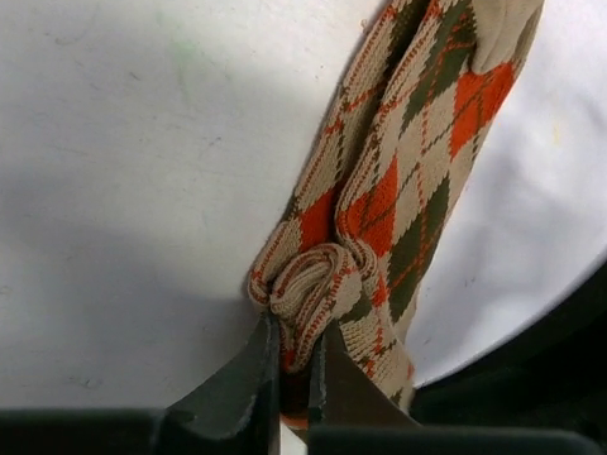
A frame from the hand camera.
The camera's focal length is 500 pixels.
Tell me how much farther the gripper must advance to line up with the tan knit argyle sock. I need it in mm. The along-axis distance from the fingertips to the tan knit argyle sock works out to 79 mm.
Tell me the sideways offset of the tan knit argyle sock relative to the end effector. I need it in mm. Compared with the fingertips, the tan knit argyle sock sits off to the side by 41 mm to the right.
